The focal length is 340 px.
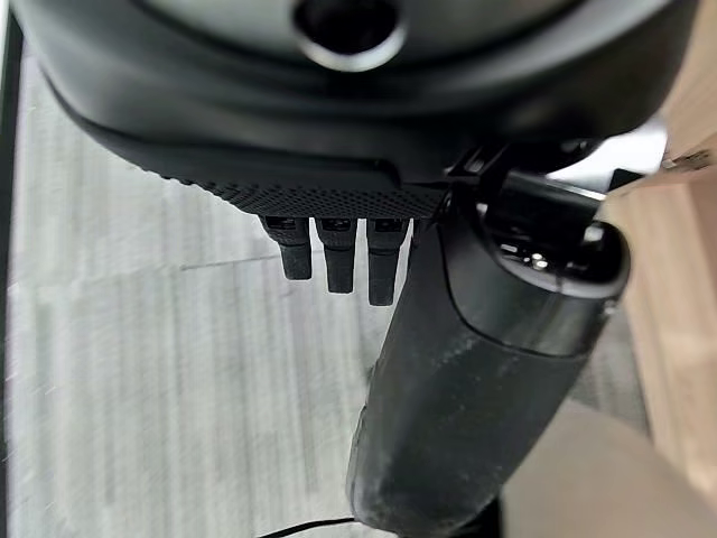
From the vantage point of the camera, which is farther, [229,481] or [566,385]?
[229,481]

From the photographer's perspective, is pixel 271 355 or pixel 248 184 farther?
pixel 271 355

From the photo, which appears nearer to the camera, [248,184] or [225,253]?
[248,184]

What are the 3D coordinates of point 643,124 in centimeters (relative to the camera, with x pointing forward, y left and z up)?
(5.2, -4.1, 2.4)

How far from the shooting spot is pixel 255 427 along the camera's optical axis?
0.615 metres

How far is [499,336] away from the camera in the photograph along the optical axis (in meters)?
0.057

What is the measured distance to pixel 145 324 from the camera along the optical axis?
2.133 feet

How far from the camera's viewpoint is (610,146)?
5.4 centimetres

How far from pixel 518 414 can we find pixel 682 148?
59.2 cm

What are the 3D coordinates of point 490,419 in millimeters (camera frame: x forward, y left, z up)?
(66, -22, -27)

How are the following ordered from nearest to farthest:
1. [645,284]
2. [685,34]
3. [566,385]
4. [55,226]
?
1. [685,34]
2. [566,385]
3. [645,284]
4. [55,226]

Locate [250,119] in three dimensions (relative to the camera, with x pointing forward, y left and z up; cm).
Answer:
(5.1, 1.9, 2.4)

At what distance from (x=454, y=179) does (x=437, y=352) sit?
0.105 ft

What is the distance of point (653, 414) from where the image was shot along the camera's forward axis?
0.584m

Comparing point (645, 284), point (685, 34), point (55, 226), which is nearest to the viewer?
point (685, 34)

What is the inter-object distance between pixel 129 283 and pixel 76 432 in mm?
283

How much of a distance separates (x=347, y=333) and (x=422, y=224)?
57.7 cm

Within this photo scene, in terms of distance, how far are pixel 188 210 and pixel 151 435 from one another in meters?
0.433

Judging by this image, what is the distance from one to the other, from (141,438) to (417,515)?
0.713 m

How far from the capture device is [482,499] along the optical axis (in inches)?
3.18

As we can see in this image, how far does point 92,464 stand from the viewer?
1.990ft

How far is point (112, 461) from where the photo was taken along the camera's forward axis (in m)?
0.607

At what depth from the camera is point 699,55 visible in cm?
33.2
